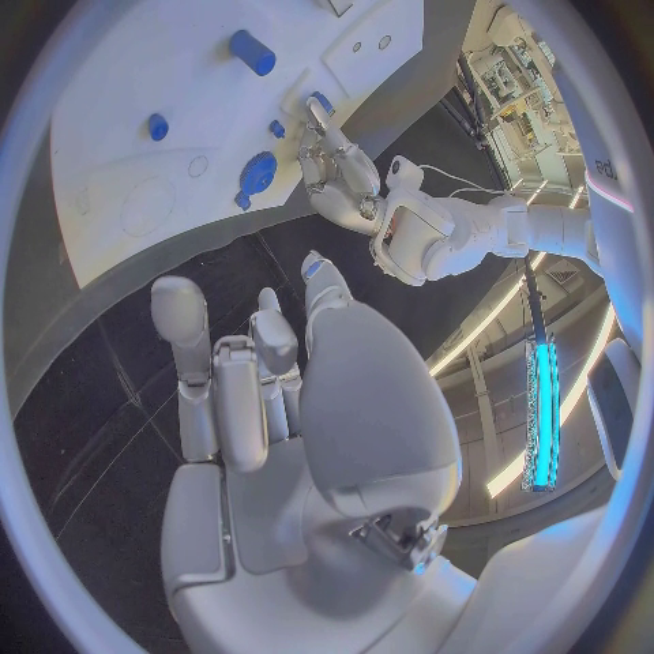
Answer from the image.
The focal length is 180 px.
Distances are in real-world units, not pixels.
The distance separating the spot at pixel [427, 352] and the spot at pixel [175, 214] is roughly one hundred thirty-eight centimetres.
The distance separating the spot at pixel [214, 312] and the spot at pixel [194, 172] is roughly sixty-four centimetres.
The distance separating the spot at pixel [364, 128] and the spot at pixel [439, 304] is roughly one hundred four centimetres.
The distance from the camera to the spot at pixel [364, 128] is thirty-two centimetres.
